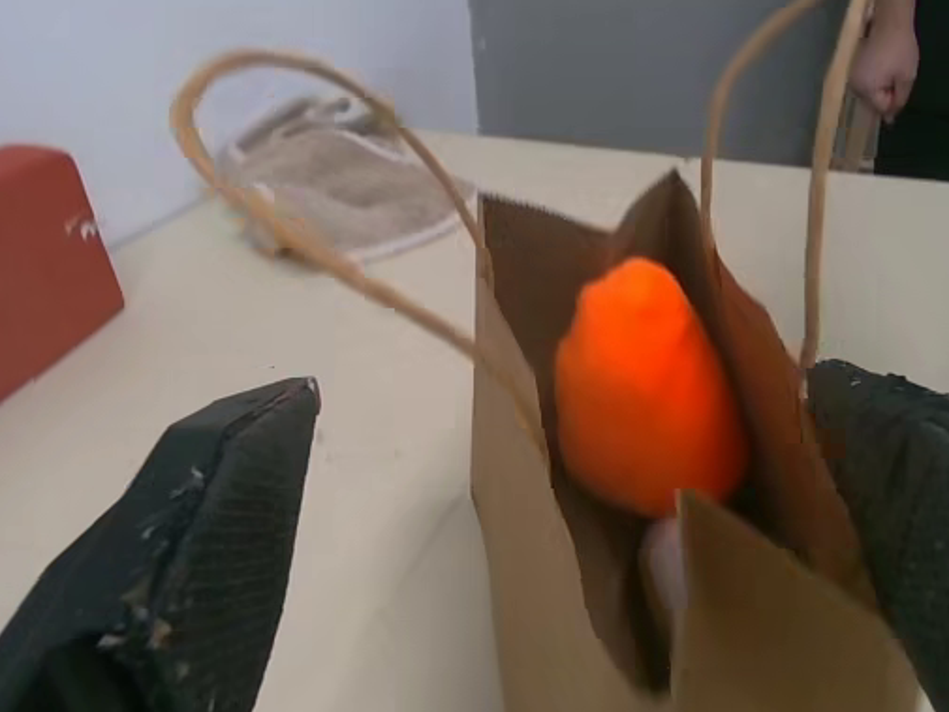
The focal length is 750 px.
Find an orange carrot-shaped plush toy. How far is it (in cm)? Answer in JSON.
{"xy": [647, 389], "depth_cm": 19.2}
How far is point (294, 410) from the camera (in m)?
0.090
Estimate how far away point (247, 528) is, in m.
0.073
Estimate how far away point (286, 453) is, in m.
0.086
